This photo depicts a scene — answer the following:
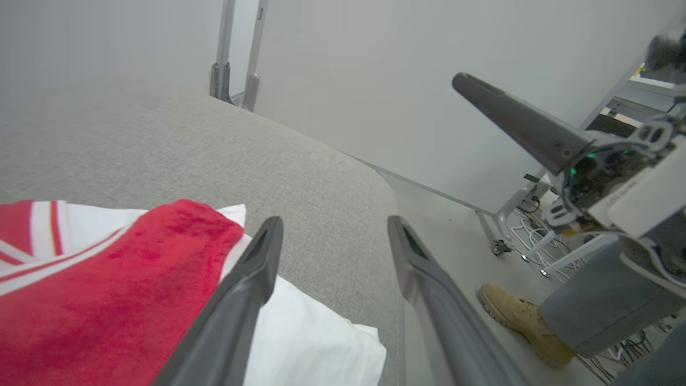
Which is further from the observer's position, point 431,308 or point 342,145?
point 342,145

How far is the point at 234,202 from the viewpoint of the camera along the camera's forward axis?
263 mm

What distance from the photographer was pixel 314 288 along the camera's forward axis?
22.4 cm

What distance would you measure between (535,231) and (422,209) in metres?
0.625

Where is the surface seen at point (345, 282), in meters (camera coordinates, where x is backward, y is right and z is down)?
(-0.245, 0.002, 0.085)

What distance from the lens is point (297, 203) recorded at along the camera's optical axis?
0.313m

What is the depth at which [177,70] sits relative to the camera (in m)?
0.901

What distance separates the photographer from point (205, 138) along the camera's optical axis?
0.335 m

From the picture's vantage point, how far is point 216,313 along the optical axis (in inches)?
2.54

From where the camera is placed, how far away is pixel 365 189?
410 millimetres

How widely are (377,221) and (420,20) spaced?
2.475 feet

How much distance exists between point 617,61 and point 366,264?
3.366 feet

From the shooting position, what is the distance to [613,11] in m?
0.699

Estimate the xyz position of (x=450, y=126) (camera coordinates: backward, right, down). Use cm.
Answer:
(-94.7, 38.1, -23.6)

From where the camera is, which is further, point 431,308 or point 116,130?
point 116,130

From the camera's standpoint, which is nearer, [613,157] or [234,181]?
[613,157]
